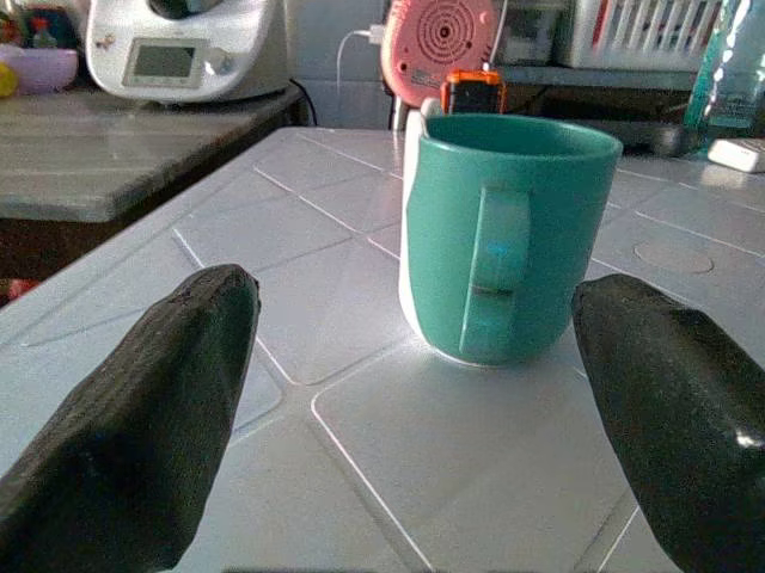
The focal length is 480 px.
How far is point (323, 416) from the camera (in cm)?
18.1
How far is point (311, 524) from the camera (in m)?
0.142
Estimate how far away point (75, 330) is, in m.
0.227
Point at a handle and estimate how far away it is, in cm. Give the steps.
Pixel: (500, 247)
Opposite edges: (485, 355), (509, 189)
Apparent span = √((509 − 485)² + (355 − 189)²) = 168 px
Physical span ≈ 5.6 cm
Distance = focal length × physical span ÷ apparent span = 480 × 5.6 ÷ 168 = 16.0 cm
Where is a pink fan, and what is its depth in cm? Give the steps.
Pixel: (434, 38)
Opposite edges: (381, 53), (489, 53)
Apparent span = 489 − 381 = 108 px
Physical span ≈ 13.2 cm
Distance = focal length × physical span ÷ apparent span = 480 × 13.2 ÷ 108 = 58.7 cm
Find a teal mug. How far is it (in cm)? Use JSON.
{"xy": [506, 197], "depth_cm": 15.8}
